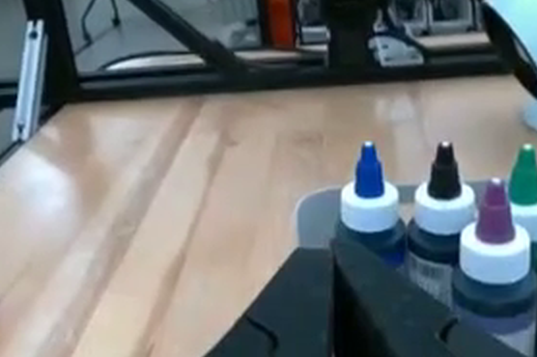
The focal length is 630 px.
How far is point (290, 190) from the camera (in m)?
0.522
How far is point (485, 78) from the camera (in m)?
0.714
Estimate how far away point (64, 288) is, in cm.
42.8
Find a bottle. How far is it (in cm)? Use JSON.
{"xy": [493, 278], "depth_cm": 24.8}
